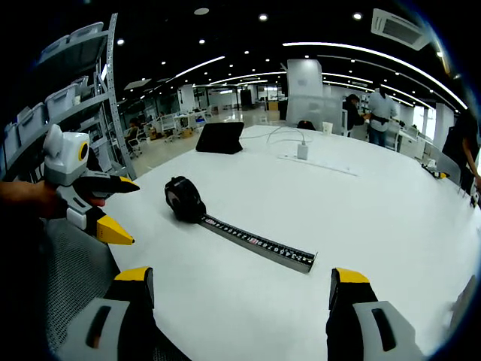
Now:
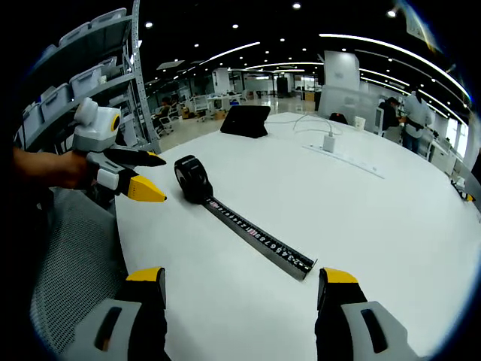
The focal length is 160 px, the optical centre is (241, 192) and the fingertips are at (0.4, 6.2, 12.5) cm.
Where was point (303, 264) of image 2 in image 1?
[305, 259]
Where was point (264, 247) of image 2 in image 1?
[268, 251]
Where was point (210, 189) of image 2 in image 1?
[203, 208]
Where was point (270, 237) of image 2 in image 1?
[271, 242]
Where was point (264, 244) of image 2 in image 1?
[267, 249]
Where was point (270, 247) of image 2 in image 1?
[274, 250]
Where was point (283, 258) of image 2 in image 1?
[287, 257]
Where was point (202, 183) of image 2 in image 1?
[196, 203]
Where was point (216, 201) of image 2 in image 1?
[212, 219]
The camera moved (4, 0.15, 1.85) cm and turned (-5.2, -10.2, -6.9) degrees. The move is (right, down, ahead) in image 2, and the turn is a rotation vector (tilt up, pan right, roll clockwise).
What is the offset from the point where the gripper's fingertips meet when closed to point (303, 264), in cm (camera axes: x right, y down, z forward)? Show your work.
Match in image 1: (305, 259)
Lens distortion: noticeable, but triangulation still works here
Without the rotation = (305, 259) rotated by (5.2, 10.2, 6.9) degrees = (329, 257)
Shift in x = 329 - 303 = 26 px
Pixels from centre = 329 - 241 = 88 px
Depth = (focal length * move right - pixels from centre * move ahead) / shift = (160 * 4 - 88 * 1.85) / 26 = (640 - 162.8) / 26 = 477.2 / 26 = 18.4 cm
Right of the camera: about 8.0 cm
Down from the camera: about 9.6 cm
Offset = (right, down, depth) - fingertips = (8.0, 9.6, 18.4) - (0.4, 6.2, 12.5) = (7.6, 3.4, 5.9) cm
Between the fingers? no
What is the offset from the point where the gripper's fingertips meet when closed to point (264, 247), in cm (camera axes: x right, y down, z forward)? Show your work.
Match in image 1: (268, 251)
Lens distortion: small
Without the rotation = (268, 251) rotated by (5.2, 10.2, 6.9) degrees = (290, 242)
Shift in x = 290 - 264 = 26 px
Pixels from centre = 290 - 241 = 49 px
Depth = (focal length * move right - pixels from centre * move ahead) / shift = (160 * 4 - 49 * 1.85) / 26 = (640 - 90.65) / 26 = 549.35 / 26 = 21.1 cm
Right of the camera: about 3.1 cm
Down from the camera: about 7.6 cm
Offset = (right, down, depth) - fingertips = (3.1, 7.6, 21.1) - (0.4, 6.2, 12.5) = (2.7, 1.4, 8.6) cm
Between the fingers? no
